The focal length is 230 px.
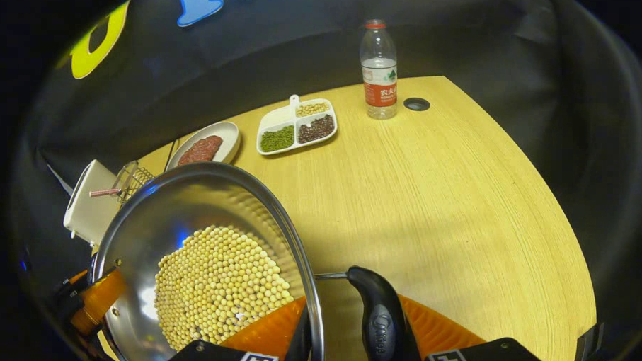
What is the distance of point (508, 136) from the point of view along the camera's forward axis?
0.314 metres

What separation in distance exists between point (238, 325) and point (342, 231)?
180 millimetres

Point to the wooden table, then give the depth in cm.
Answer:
[460,214], 25.0 cm

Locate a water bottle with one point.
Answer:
(379, 69)

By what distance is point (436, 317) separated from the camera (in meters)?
0.085

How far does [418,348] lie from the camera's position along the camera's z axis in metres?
0.061

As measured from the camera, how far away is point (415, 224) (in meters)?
0.259

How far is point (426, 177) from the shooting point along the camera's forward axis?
11.89 inches

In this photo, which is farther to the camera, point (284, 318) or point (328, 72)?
point (328, 72)

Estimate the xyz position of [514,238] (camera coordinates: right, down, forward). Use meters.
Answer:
(0.246, 0.077, 0.202)

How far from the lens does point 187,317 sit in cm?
15.5

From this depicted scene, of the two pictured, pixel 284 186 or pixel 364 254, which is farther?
pixel 284 186

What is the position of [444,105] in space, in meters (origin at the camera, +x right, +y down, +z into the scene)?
(0.253, -0.189, 0.408)

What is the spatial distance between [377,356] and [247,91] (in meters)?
0.606

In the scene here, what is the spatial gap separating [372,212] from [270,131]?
295mm

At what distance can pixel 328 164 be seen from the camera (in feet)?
1.204

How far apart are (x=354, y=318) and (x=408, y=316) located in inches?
5.62

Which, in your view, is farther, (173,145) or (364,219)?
(173,145)

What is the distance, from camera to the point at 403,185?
0.303 m
